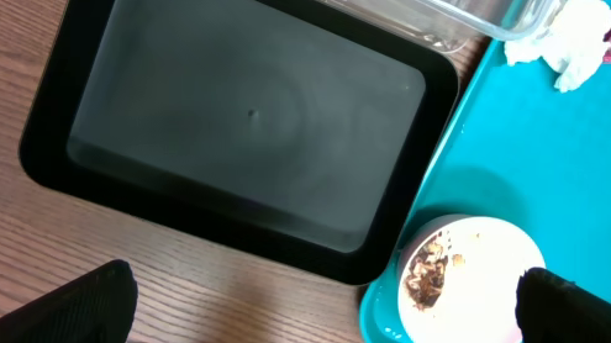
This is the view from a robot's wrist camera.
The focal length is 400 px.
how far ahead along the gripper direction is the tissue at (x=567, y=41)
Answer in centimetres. 24.6 cm
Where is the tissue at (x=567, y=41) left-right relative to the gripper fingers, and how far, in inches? 7.4 in right
